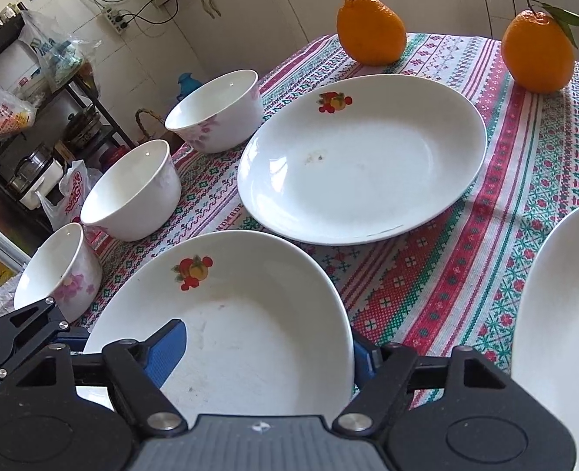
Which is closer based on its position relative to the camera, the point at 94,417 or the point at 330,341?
the point at 94,417

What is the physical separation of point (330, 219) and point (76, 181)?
1153mm

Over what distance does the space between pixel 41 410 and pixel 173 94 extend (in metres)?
1.886

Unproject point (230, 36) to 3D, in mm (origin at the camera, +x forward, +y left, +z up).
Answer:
(1378, 271, 998)

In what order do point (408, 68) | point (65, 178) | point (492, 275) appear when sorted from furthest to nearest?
point (65, 178)
point (408, 68)
point (492, 275)

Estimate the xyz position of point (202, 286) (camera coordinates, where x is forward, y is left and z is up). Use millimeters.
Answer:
(191, 53, -31)

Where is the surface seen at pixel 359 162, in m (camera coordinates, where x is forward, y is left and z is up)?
(0.244, -0.055, 0.056)

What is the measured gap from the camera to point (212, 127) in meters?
0.283

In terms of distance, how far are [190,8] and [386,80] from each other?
5.251 feet

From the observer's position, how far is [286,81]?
40.1 centimetres

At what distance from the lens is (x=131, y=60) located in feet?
4.605

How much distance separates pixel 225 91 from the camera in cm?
34.4

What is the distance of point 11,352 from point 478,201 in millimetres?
328

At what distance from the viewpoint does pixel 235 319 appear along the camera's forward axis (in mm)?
174

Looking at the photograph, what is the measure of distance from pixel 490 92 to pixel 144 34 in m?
1.774

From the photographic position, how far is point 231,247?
18.4 centimetres

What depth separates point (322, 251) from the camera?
205mm

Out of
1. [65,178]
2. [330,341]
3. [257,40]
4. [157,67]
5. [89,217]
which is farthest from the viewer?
[157,67]

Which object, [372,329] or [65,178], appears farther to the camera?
[65,178]

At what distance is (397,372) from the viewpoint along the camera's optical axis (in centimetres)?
7.8

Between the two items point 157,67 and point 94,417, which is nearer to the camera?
point 94,417

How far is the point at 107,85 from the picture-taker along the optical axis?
1.373 meters

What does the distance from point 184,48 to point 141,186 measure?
1683 mm
